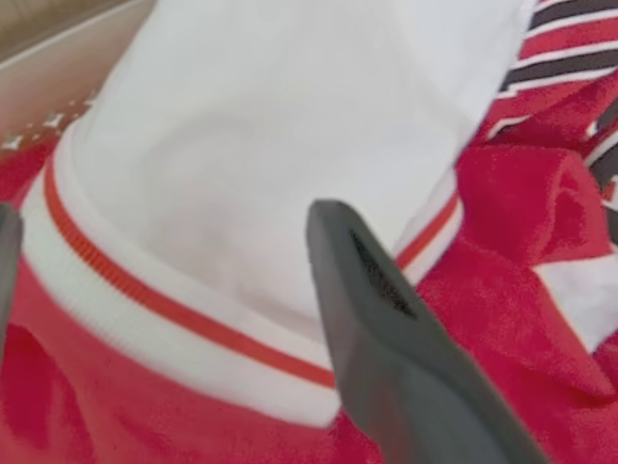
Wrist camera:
- I want to know how far the point at (175,42) is from the camera. Measure in millimetres. Return JSON.
- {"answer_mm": 125}
- What depth would a depth sensor at the camera report for the point at (530,261)? Measure in millimetres. Return JSON.
- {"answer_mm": 184}
- How far off is the point at (175,42) from the point at (64,265)? Measure in millimetres. Return JSON.
- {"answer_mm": 45}
- From where this photo was taken, how far away is the point at (386,2)? Measure in millimetres. Return JSON.
- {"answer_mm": 142}
- Give me the depth of the point at (64,265). Measure in millimetres. Return JSON.
- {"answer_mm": 123}
- depth from camera for the point at (5,444)
Measure in millimetres. Return JSON.
- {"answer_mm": 137}
